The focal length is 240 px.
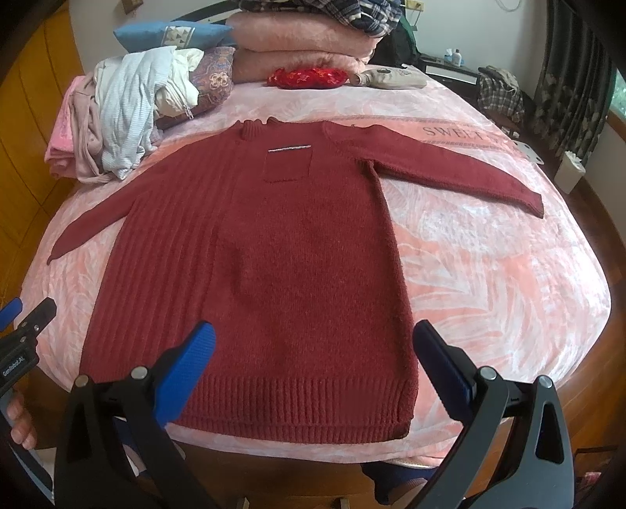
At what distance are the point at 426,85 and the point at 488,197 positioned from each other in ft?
2.102

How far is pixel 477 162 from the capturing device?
0.403 metres

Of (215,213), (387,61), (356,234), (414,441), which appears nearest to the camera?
(414,441)

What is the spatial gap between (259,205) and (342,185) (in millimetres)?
132

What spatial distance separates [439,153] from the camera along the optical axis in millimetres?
415

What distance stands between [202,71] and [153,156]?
0.312 m

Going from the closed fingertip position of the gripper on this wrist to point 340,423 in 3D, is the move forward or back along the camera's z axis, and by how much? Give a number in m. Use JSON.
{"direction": "forward", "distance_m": 0.059}

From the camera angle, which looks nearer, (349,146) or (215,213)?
(215,213)

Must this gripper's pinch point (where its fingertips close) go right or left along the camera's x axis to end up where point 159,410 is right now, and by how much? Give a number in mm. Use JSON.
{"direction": "left", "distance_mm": 54}

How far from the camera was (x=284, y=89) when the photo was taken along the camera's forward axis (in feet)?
2.327

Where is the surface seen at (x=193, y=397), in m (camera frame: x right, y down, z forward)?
(-0.132, 0.154, 0.207)

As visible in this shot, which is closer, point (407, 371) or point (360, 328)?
point (407, 371)

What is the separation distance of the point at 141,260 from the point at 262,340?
0.247 meters

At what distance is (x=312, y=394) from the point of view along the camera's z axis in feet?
0.681

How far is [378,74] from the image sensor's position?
648 millimetres

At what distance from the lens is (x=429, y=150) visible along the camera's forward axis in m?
0.422

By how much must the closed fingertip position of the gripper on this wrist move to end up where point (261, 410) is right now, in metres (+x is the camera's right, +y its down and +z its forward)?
(-0.052, 0.115, 0.071)

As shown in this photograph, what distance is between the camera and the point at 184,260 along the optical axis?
1.027 ft

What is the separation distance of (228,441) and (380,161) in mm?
456

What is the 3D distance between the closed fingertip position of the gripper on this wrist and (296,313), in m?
0.138

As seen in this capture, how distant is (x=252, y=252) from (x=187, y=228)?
131 mm

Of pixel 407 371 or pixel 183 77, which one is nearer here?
pixel 407 371

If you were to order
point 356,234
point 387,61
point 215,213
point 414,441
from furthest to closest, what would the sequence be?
point 387,61 → point 215,213 → point 356,234 → point 414,441

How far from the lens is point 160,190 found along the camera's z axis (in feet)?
1.349

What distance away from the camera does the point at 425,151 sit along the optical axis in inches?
16.45

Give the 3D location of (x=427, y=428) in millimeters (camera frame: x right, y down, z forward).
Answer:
(121, 181, 187)

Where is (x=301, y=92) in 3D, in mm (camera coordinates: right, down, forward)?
(-43, -549, 670)
